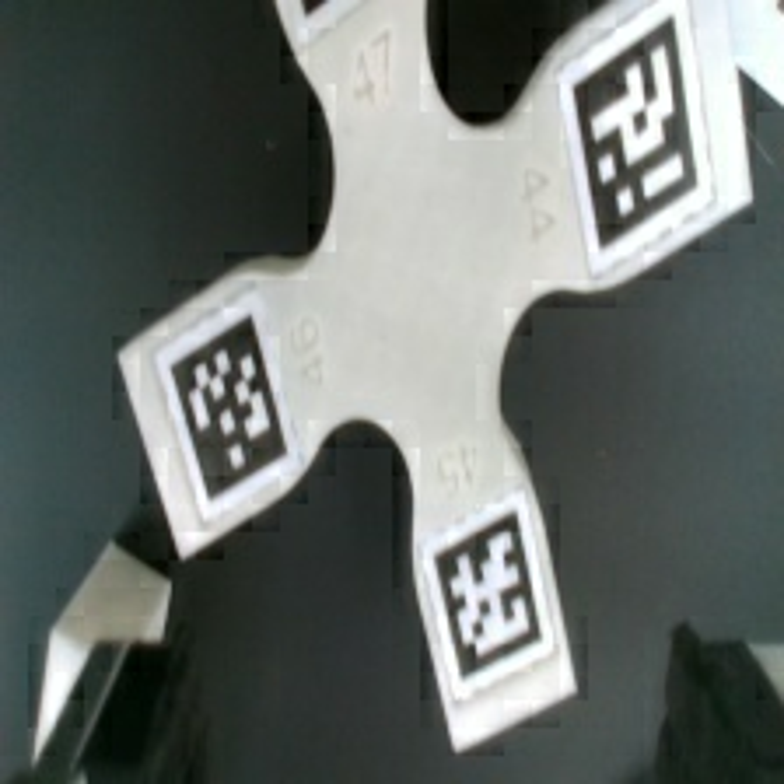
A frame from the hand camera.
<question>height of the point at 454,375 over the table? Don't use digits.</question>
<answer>thirty-nine millimetres</answer>
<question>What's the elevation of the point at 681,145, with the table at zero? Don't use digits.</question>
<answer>thirty-eight millimetres</answer>
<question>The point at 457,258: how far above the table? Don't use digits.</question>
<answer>thirty-nine millimetres</answer>
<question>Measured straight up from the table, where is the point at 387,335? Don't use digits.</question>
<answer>thirty-nine millimetres</answer>
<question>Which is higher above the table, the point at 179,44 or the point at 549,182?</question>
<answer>the point at 549,182</answer>
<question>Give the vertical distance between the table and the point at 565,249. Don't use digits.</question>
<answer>thirty-nine millimetres</answer>
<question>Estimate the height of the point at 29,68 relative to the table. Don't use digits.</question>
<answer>zero millimetres</answer>
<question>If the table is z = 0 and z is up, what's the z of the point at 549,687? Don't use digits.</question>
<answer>thirty-nine millimetres</answer>
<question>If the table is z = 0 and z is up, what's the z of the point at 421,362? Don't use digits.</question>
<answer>thirty-nine millimetres</answer>
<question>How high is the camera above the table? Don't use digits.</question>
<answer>one hundred fifty-four millimetres</answer>
